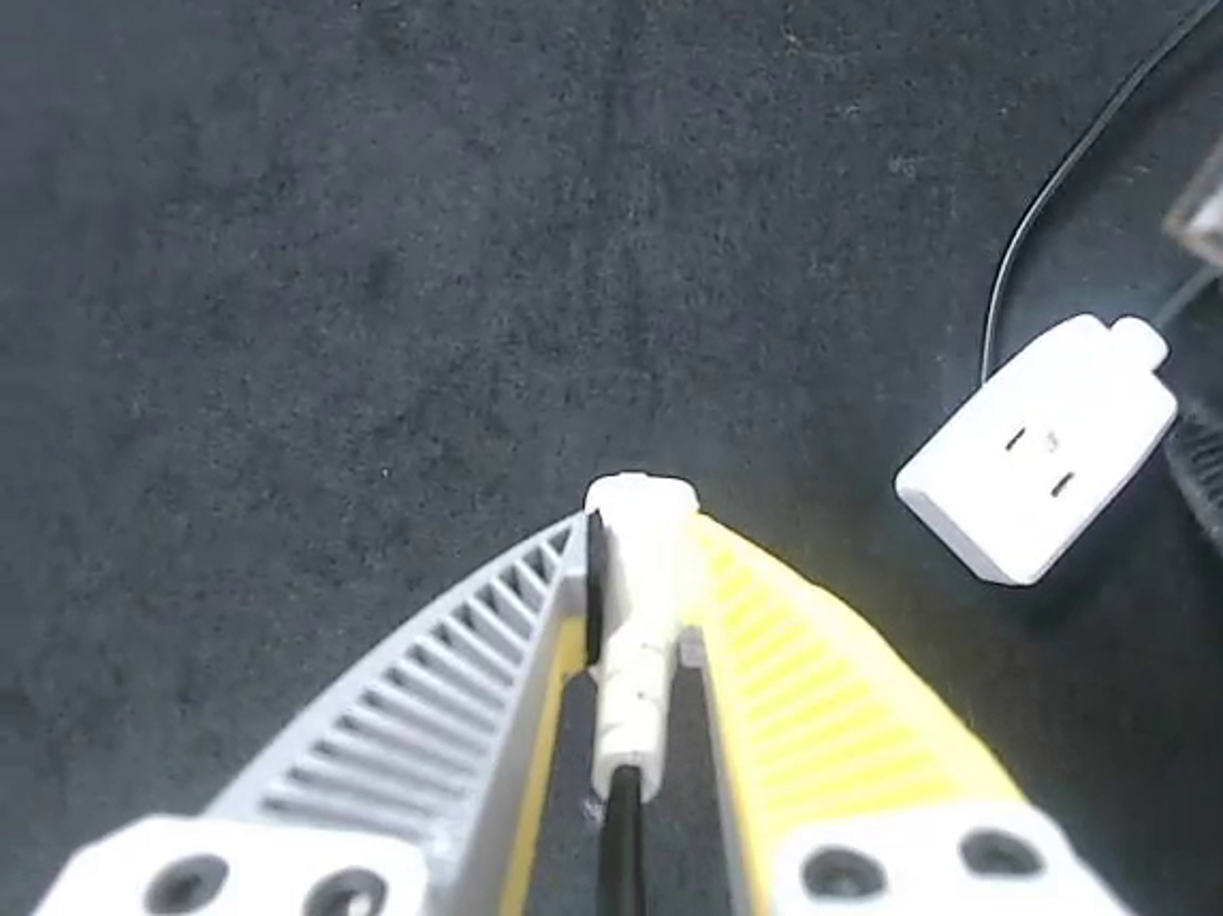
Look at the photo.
| more distant of the white outlet socket / the white plug | white outlet socket |
| the white outlet socket - width (centimeters) | 3.1 |
| the white outlet socket longest dimension (centimeters) | 6.1 |
